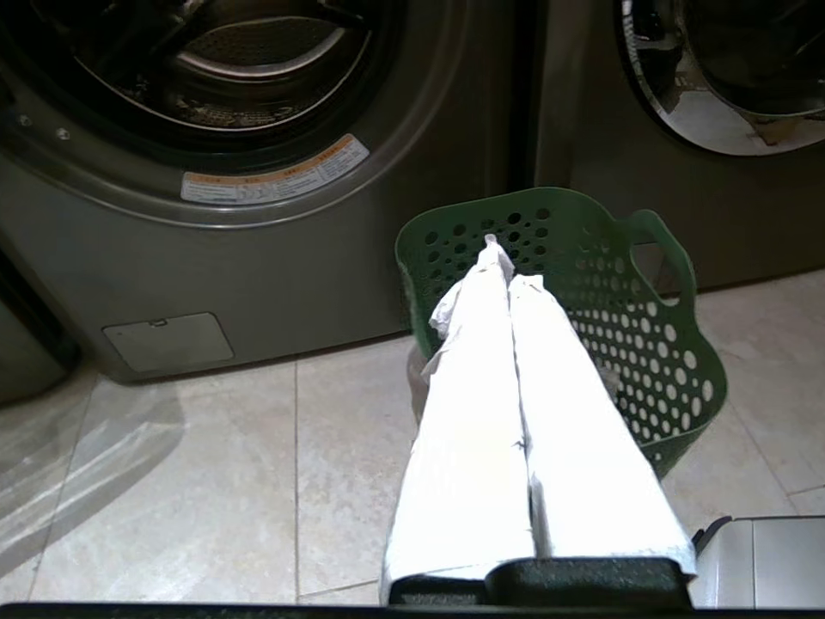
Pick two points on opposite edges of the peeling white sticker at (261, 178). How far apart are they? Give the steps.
Actual size ≈ 24.8 cm
Edge pixels: (182, 198), (369, 153)
Apparent size = √((369 − 182)² + (198 − 153)²) = 192 px
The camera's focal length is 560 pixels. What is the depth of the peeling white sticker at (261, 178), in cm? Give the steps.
Depth = focal length × actual size / apparent size = 560 × 24.8 / 192 = 72.3 cm
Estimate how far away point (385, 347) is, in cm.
96.8
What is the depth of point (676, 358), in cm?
60.4
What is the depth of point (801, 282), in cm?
104.5
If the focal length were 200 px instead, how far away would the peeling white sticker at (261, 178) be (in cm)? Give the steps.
Depth = focal length × actual size / apparent size = 200 × 24.8 / 192 = 25.8 cm
